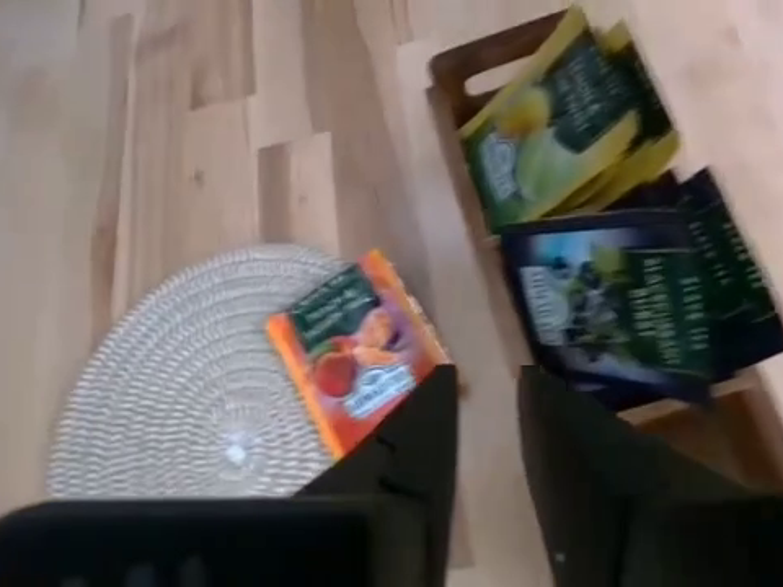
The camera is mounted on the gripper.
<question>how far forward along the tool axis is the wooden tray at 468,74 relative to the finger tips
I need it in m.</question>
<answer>That'd be 0.164 m.</answer>
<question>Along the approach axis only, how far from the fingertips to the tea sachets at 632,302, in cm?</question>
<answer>7.3 cm ahead.</answer>
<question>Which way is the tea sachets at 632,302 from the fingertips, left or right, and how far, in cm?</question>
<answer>Roughly 5.4 cm to the right for the tea sachets at 632,302.</answer>
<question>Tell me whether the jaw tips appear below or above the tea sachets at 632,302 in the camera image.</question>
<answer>In the camera image, the jaw tips are below the tea sachets at 632,302.</answer>
